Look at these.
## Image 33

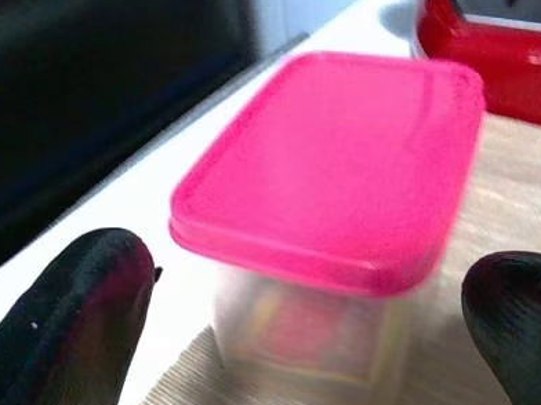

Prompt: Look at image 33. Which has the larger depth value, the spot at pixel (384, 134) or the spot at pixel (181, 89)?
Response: It's the spot at pixel (181, 89).

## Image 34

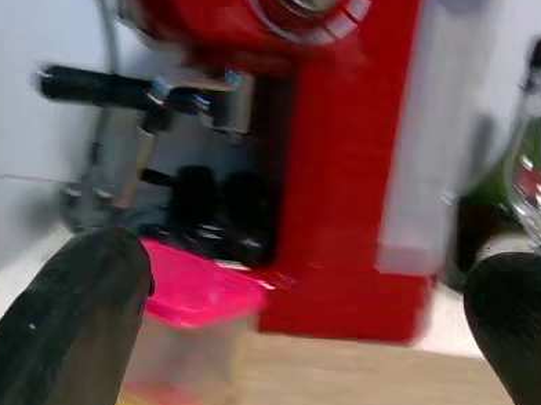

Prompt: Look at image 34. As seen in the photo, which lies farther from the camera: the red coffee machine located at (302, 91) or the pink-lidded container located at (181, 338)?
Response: The red coffee machine is more distant.

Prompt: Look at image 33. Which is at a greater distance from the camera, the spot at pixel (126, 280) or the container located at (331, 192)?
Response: That's the container located at (331, 192).

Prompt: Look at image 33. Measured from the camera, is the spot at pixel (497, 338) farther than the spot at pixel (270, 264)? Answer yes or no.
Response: No

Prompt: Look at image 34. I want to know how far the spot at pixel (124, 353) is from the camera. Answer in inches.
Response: I'd estimate 3.5 inches.

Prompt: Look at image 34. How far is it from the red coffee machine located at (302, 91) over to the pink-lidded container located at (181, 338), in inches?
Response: It comes to 7.4 inches.

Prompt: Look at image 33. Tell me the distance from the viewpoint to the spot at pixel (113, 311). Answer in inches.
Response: 3.2 inches, roughly.

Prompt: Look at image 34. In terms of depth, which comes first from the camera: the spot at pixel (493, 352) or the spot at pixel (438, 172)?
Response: the spot at pixel (493, 352)

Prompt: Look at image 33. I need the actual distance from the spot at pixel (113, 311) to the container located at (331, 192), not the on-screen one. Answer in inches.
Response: It comes to 2.5 inches.

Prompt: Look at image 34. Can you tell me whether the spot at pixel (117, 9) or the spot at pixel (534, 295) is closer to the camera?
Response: The spot at pixel (534, 295).

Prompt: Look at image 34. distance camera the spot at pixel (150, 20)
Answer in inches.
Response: I'd estimate 15.0 inches.

